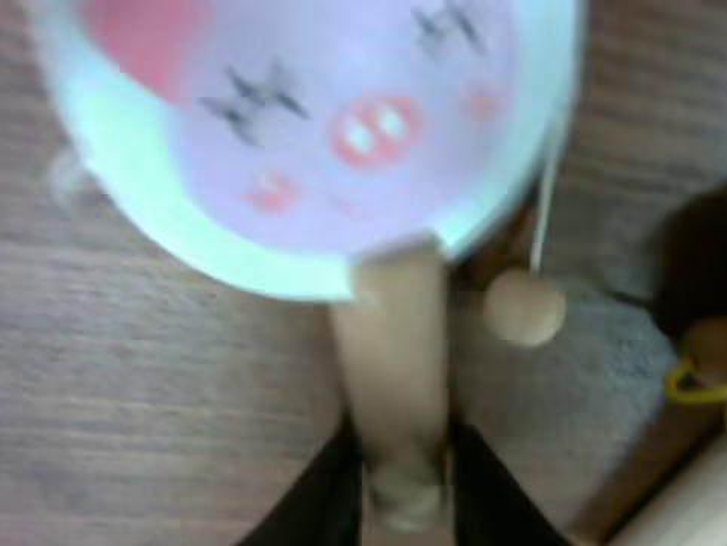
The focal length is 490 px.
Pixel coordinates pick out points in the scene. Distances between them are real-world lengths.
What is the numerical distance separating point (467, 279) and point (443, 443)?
0.03 m

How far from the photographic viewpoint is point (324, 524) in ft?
0.20

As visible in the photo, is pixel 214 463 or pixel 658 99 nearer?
pixel 658 99

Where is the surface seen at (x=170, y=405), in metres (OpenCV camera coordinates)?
(-0.035, 0.024, 0.093)

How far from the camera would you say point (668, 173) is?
0.07 metres

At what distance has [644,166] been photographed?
6.7 cm

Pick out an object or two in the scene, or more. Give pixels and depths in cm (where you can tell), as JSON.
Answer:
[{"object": "pink pig-face rattle", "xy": [305, 123], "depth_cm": 5.9}, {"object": "string", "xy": [539, 228]}]

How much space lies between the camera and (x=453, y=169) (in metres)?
0.06

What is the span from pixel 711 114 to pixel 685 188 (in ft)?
0.04

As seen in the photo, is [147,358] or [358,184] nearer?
[358,184]

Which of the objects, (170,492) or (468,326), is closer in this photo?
(468,326)

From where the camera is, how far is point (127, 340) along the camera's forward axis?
8.6 centimetres

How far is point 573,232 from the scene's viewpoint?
2.87 inches

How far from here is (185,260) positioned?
77 mm

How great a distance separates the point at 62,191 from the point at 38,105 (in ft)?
0.04

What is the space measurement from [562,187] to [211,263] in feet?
0.17

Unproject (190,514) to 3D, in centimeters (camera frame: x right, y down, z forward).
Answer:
(-3.8, 5.3, 11.1)

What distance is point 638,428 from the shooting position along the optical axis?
0.312 feet
